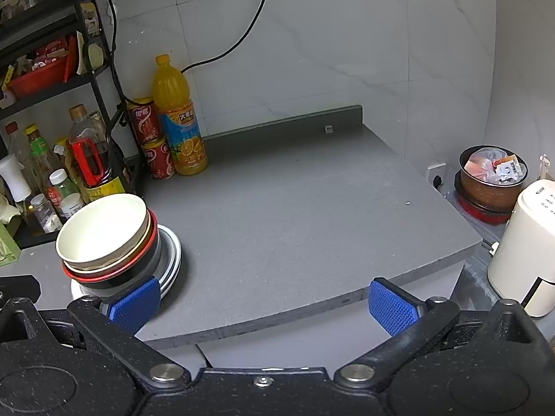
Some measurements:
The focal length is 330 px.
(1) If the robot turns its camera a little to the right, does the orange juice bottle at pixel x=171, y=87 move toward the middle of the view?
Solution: No
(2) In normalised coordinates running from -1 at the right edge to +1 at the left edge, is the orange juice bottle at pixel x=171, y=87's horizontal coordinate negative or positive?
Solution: Positive
